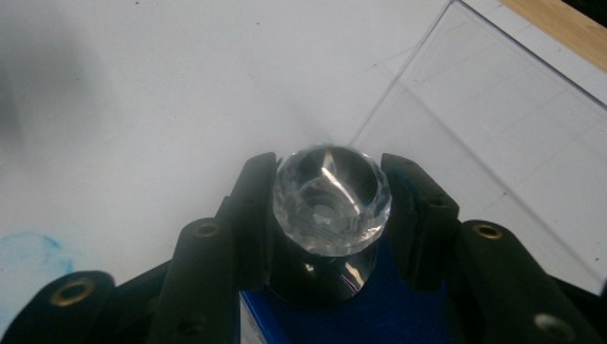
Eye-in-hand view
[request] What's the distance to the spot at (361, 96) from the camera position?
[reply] 209 millimetres
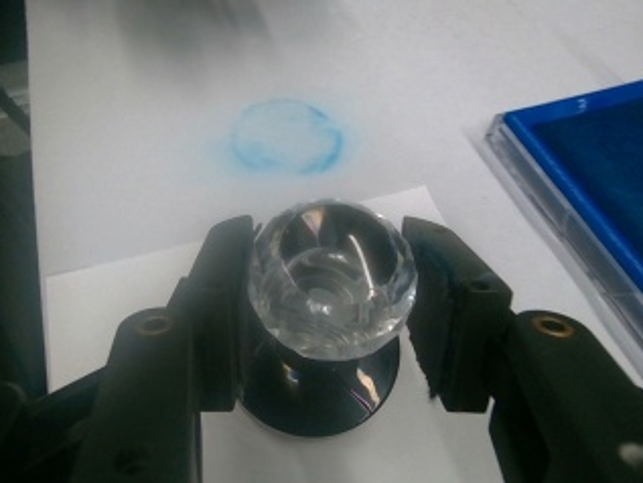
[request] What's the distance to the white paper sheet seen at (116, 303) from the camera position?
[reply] 146 millimetres
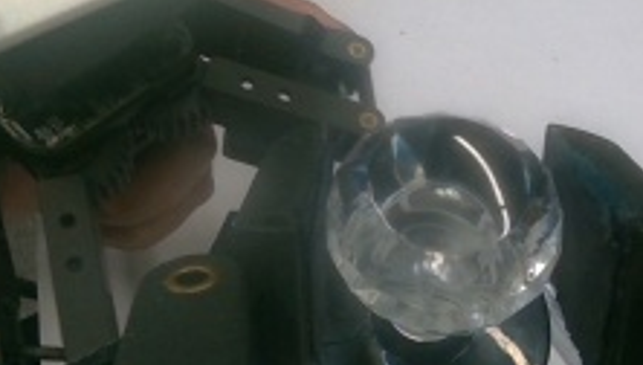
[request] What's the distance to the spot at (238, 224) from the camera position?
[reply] 82 millimetres
